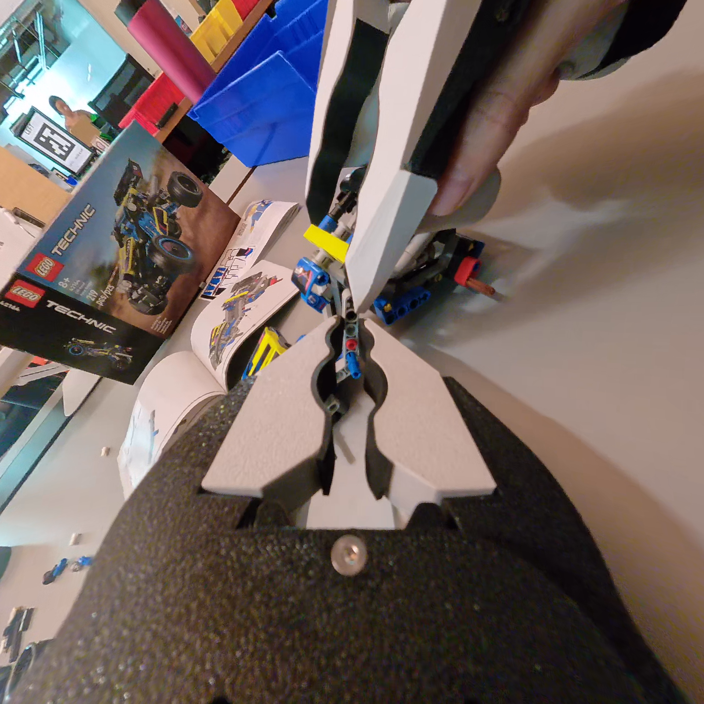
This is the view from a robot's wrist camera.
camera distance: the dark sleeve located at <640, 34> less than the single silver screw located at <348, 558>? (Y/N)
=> N
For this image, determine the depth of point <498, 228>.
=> 18.1 centimetres or so.
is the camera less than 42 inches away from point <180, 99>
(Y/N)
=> N
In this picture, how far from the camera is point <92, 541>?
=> The depth is 27.1 centimetres.
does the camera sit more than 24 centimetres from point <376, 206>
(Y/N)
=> N
